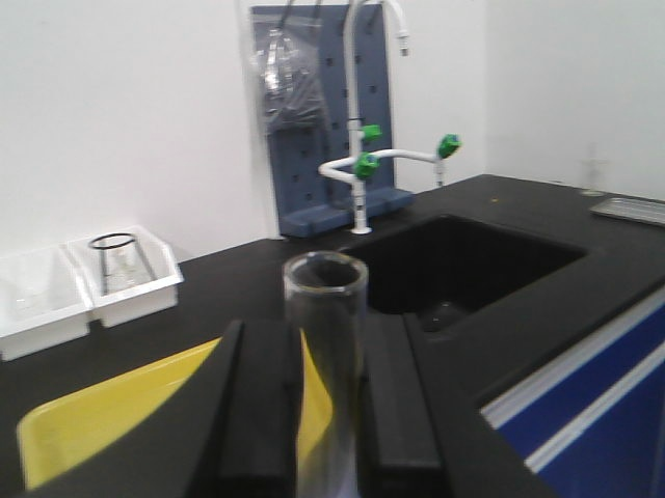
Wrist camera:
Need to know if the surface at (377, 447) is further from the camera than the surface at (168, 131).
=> Nope
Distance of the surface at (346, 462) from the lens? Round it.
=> 5 inches
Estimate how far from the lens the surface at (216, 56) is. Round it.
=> 45 inches
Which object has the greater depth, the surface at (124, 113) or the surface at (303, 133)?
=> The surface at (303, 133)
